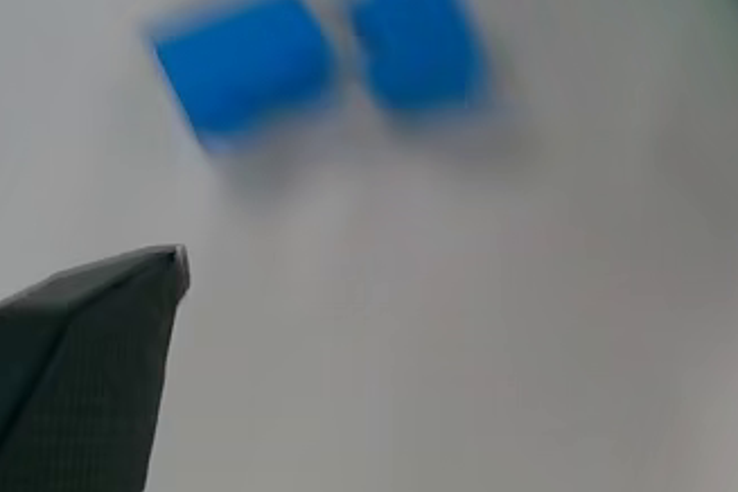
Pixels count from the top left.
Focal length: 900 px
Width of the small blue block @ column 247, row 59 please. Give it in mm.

34 millimeters

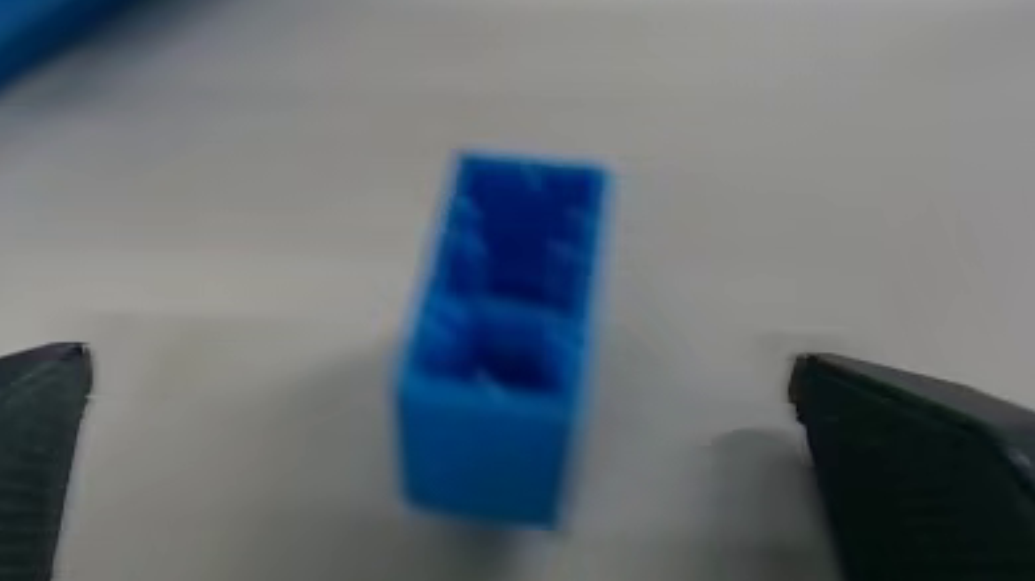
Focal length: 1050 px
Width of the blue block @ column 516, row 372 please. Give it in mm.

16 millimeters

